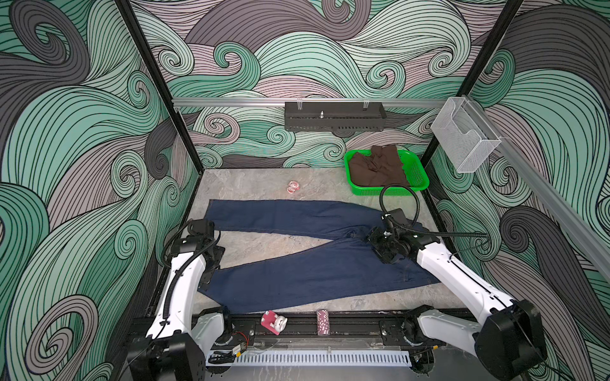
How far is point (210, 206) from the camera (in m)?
1.081
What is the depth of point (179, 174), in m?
1.088
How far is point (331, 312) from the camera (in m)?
0.816
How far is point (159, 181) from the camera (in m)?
0.929
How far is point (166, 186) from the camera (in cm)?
98.3
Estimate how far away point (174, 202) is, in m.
1.038
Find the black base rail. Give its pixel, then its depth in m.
(246, 327), 0.750 m
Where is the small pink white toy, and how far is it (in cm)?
(293, 185), 113.1 cm
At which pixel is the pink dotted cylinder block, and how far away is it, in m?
(323, 318), 0.747 m
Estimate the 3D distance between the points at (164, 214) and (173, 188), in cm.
13.0
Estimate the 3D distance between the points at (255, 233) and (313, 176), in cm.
43.8
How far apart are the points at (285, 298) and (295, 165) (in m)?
0.692
